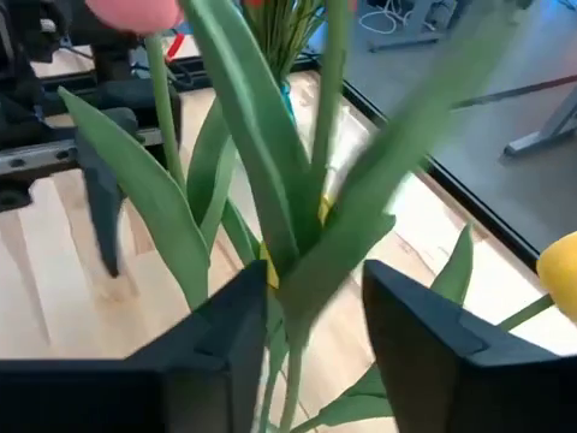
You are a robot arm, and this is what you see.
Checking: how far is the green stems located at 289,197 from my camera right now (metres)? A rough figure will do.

approximately 0.11 metres

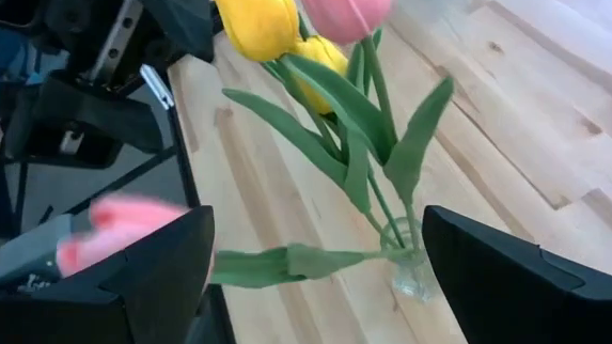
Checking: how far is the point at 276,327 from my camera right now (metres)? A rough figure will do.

approximately 0.39 metres

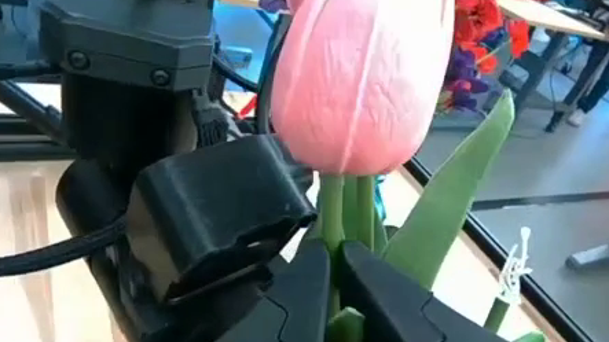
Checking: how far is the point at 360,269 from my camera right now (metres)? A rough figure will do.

approximately 0.09 metres

